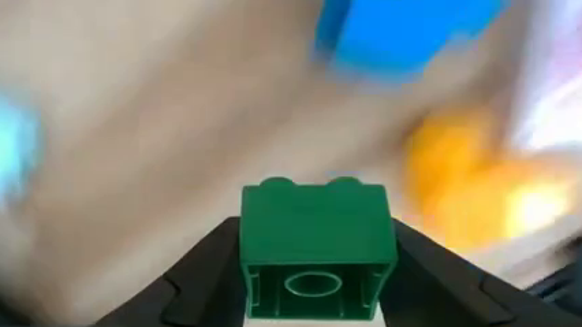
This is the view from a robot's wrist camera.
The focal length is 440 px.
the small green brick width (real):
30mm
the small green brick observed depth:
86mm
